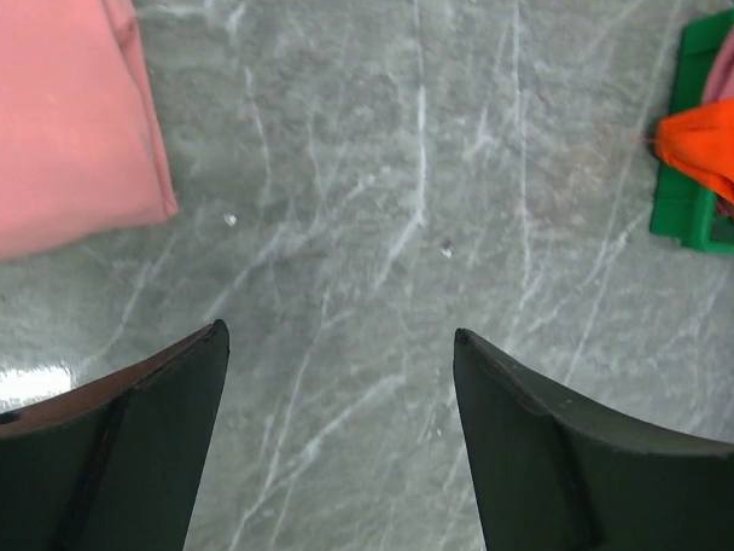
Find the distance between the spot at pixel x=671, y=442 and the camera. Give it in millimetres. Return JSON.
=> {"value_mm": 66}
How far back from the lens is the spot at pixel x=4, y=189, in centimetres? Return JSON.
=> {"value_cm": 18}
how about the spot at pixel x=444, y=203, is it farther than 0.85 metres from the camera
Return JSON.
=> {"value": false}
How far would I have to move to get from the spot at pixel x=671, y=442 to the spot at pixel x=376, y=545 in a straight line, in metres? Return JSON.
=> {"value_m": 0.39}
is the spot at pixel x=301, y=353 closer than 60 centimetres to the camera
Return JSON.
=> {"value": true}
